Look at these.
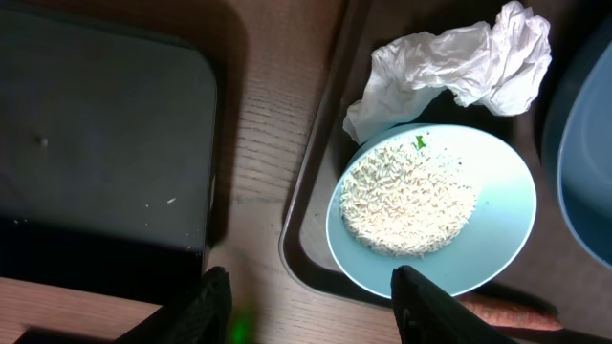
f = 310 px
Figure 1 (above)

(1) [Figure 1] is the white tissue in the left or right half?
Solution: Right.
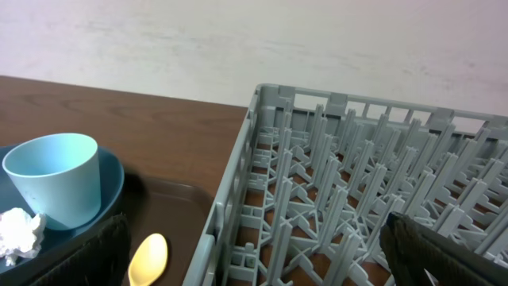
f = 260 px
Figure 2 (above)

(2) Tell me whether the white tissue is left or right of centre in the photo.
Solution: Left.
